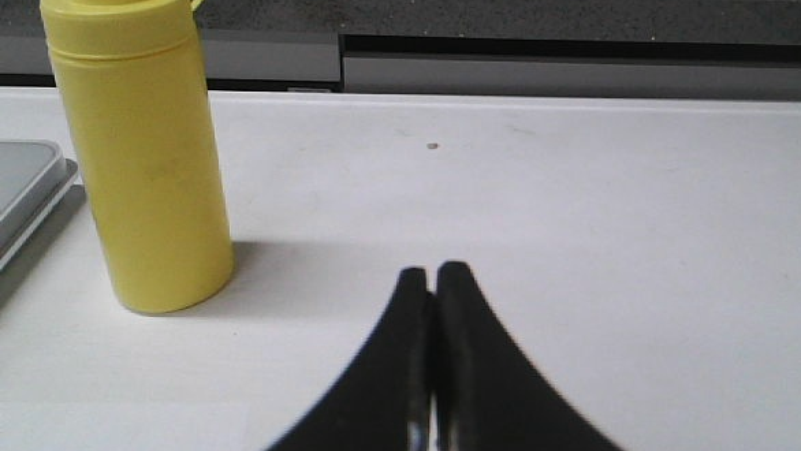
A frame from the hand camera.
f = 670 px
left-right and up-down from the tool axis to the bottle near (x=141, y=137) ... left by 0.13 m, then down by 0.04 m
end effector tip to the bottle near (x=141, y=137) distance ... 0.23 m
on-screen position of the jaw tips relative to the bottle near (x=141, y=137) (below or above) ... below
